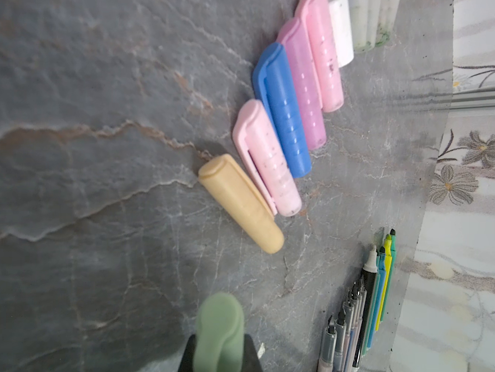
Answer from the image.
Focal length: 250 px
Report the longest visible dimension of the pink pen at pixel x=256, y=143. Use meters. 0.056 meters
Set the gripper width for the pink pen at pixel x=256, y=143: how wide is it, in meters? 0.017 meters
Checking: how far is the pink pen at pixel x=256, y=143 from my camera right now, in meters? 0.102 meters
